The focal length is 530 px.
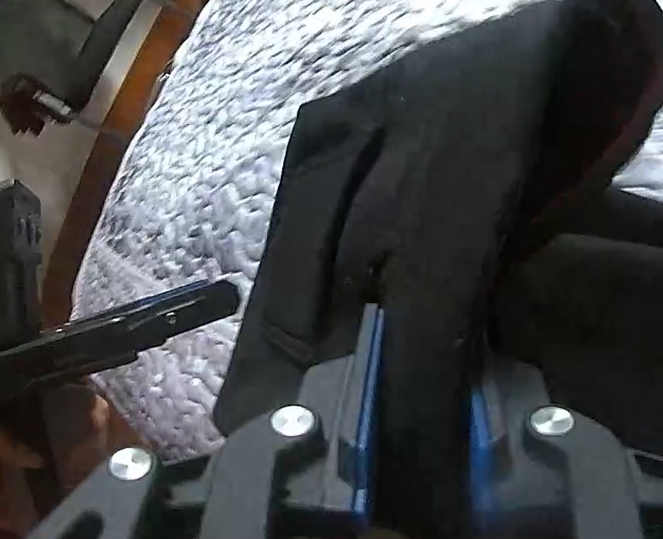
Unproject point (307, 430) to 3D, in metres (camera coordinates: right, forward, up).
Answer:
(-0.004, 0.080, -0.025)

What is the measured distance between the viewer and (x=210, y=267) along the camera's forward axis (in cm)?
46.1

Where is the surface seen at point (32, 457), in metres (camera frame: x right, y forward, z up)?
(-0.160, 0.234, -0.102)

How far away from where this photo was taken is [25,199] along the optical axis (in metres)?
0.26

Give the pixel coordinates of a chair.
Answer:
(40, 51)

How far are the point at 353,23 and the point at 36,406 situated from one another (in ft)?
1.25

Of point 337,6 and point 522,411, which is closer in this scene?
point 522,411

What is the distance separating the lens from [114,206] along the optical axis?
65.4 cm

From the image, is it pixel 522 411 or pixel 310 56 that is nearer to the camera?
pixel 522 411

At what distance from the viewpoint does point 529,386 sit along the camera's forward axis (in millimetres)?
88

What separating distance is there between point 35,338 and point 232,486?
0.22 m

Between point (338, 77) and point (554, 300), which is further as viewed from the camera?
point (338, 77)

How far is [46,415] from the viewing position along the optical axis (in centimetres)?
23.9

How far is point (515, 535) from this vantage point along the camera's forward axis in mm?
67

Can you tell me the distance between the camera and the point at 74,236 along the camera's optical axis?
1.98m

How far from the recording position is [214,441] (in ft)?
1.23

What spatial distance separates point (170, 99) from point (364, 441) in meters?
0.67

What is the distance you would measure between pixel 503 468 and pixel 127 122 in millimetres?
2238
